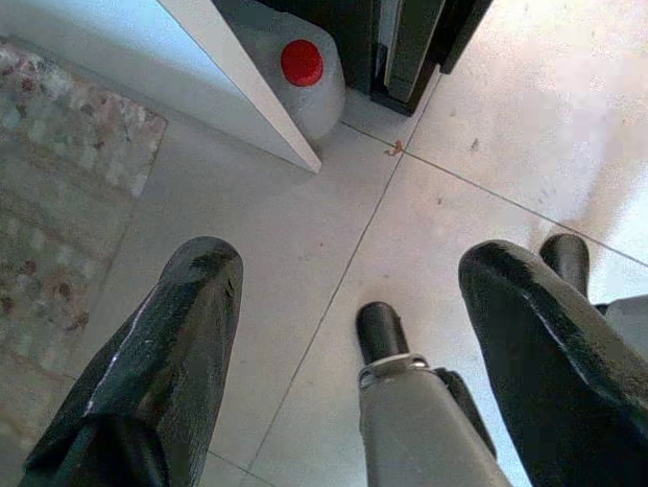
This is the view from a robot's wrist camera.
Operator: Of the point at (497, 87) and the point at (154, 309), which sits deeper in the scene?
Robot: The point at (497, 87).
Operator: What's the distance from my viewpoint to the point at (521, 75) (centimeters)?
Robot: 63.2 cm.
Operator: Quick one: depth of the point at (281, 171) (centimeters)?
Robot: 67.0 cm.
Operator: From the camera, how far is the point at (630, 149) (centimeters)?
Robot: 61.9 cm.
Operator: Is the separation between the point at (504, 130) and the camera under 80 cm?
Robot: Yes.
